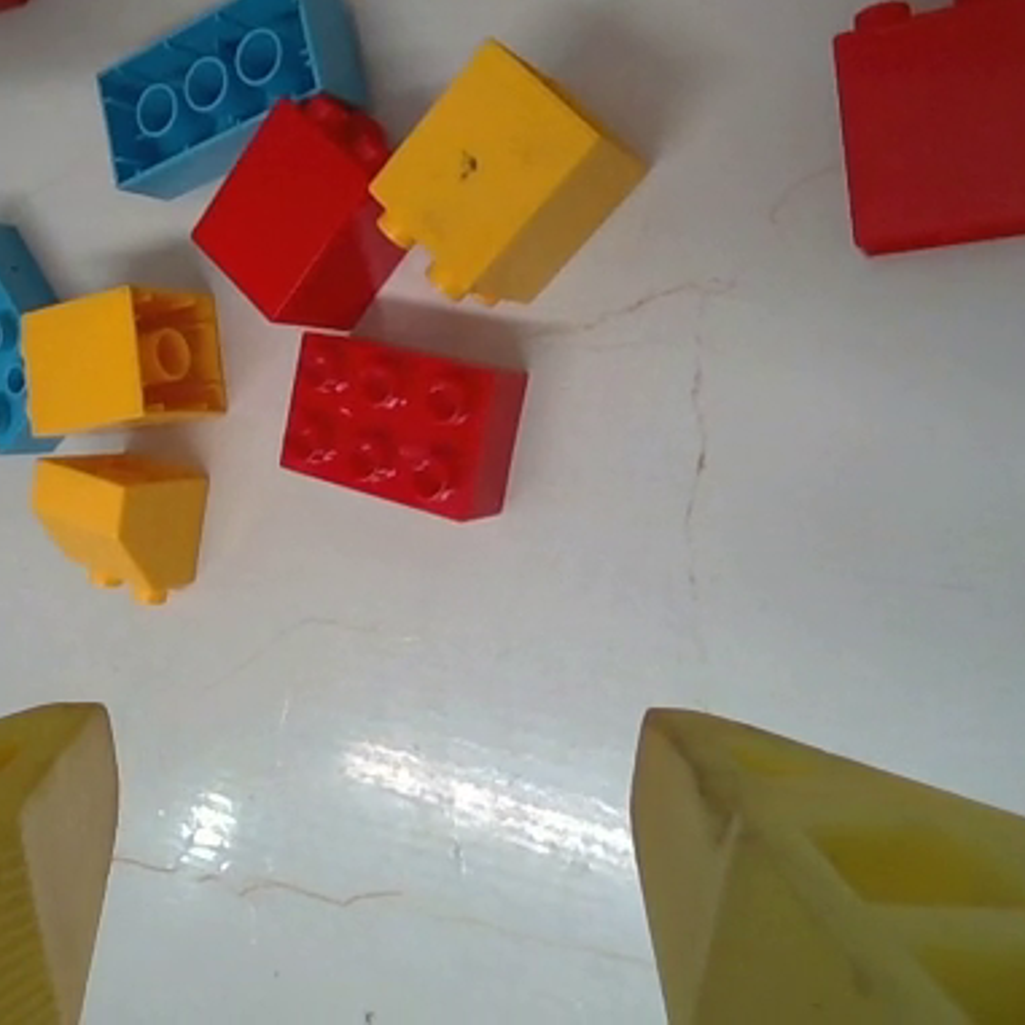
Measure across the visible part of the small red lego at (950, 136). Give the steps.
Actual span ~ 3.9 cm
Edges: (935, 11), (964, 241)
Apparent span = sqrt((964 - 935)**2 + (241 - 11)**2) = 232 px
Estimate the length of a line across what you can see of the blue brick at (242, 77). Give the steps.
Actual span ~ 6.8 cm
Edges: (111, 142), (350, 24)
Apparent span = sqrt((350 - 111)**2 + (142 - 24)**2) = 267 px
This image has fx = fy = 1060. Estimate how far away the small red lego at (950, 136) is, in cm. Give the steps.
Distance = focal length * actual span / apparent span = 1060 * 3.9 / 232 = 17.8 cm
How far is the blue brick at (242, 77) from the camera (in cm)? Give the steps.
Distance = focal length * actual span / apparent span = 1060 * 6.8 / 267 = 27.0 cm
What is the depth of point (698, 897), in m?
0.08
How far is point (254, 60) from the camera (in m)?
0.25
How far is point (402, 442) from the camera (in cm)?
22.4
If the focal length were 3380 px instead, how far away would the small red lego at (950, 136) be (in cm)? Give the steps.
Distance = focal length * actual span / apparent span = 3380 * 3.9 / 232 = 56.8 cm
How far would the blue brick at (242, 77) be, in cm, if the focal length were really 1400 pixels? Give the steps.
Distance = focal length * actual span / apparent span = 1400 * 6.8 / 267 = 35.7 cm
